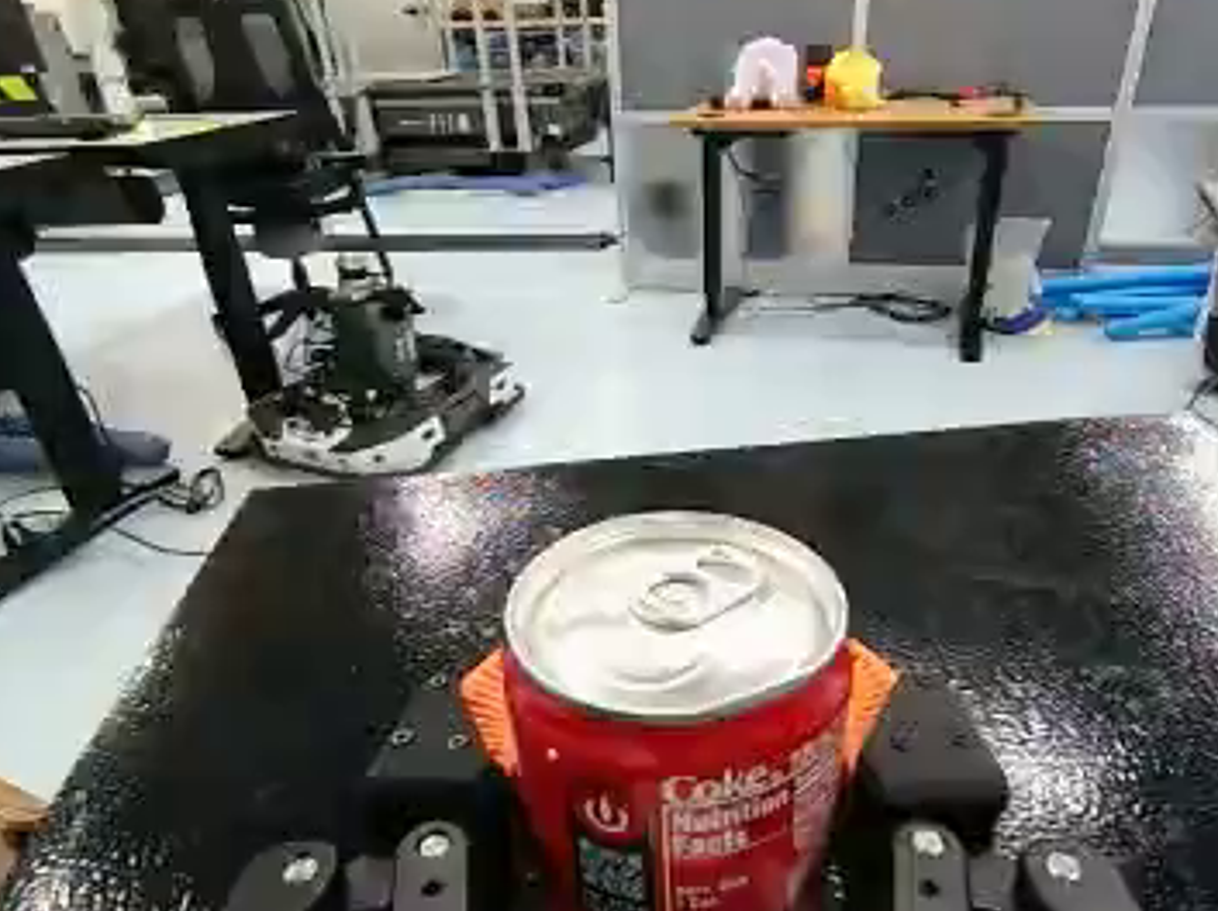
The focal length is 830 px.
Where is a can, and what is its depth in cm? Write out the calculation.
Location: (678, 643)
Opposite edges: (526, 809), (833, 809)
Size in the image = 833 − 526 = 307 px
Real size ≈ 5.0 cm
Distance = focal length × real size ÷ size in the image = 830 × 5.0 ÷ 307 = 13.5 cm
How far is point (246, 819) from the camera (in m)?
0.22
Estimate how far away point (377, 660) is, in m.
0.27
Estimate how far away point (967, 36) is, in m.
2.58
